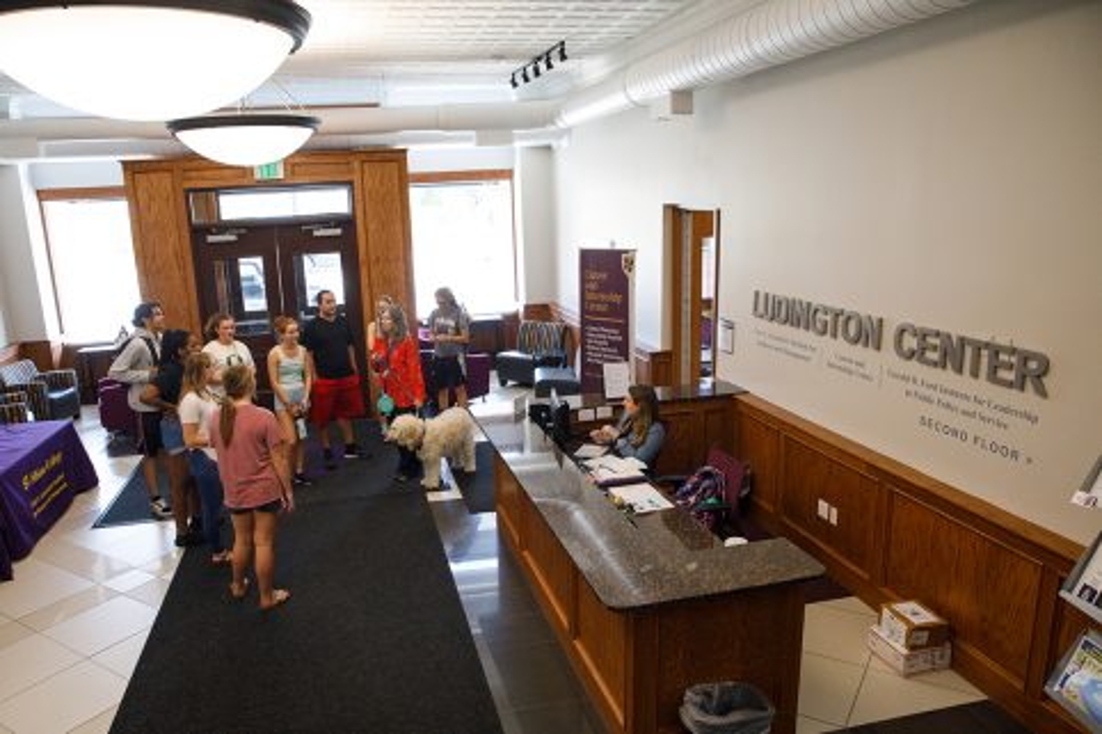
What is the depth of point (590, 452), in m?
5.32
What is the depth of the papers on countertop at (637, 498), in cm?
429.7
